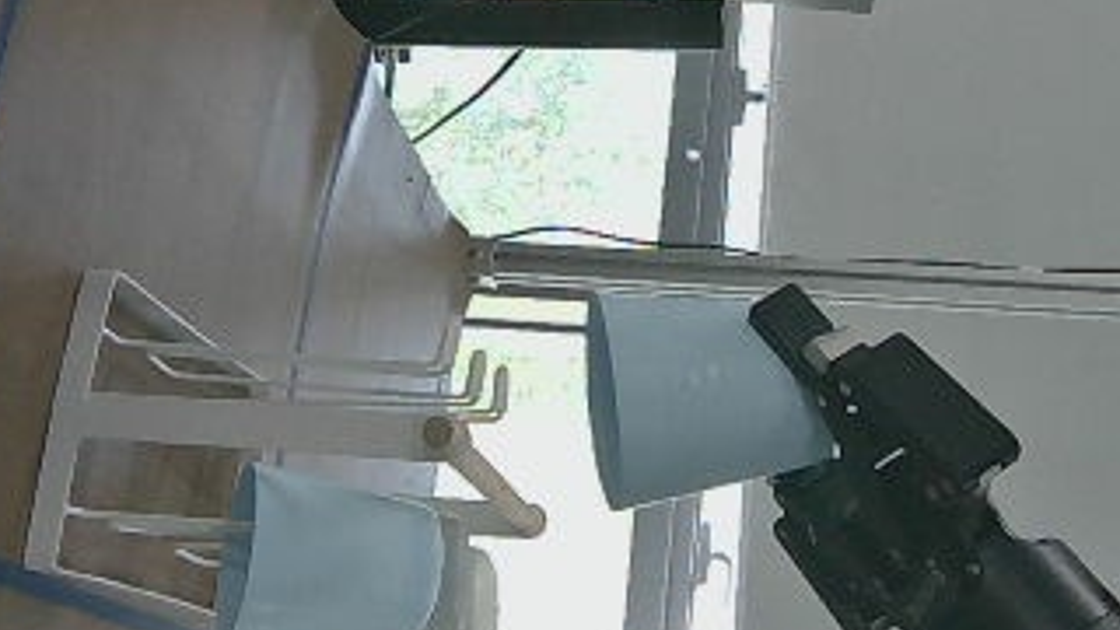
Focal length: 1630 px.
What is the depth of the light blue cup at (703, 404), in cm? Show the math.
True span ≈ 6.8 cm
Opposite edges: (678, 294), (722, 485)
Span in pixels = √((722 − 678)² + (485 − 294)²) = 196 px
Depth = focal length × true span ÷ span in pixels = 1630 × 6.8 ÷ 196 = 56.6 cm
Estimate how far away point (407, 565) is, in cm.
67.9
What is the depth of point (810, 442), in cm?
55.3
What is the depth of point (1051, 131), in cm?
261.5
